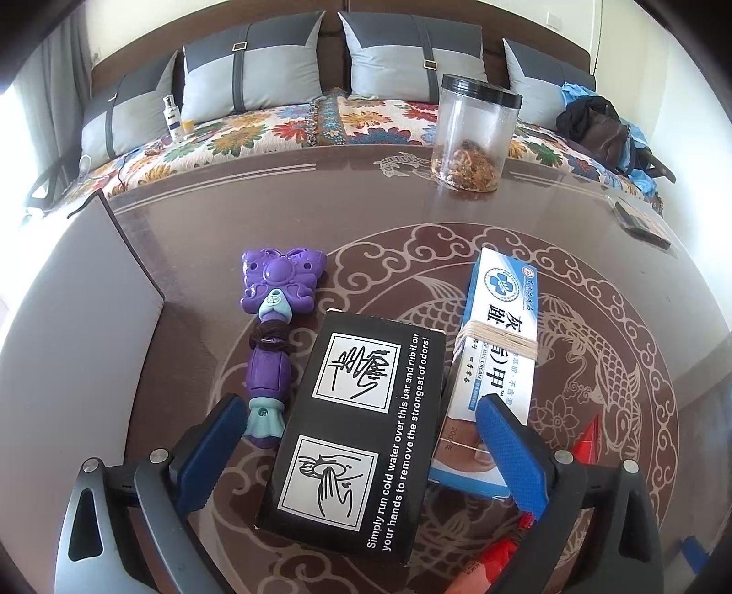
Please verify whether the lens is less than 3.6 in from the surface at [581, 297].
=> nope
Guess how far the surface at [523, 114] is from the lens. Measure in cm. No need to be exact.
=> 80 cm
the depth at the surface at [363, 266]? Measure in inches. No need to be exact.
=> 8 in
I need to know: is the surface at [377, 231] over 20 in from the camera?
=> nope
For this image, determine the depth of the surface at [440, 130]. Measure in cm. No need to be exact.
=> 24 cm
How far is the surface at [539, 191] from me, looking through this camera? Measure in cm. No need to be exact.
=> 28 cm
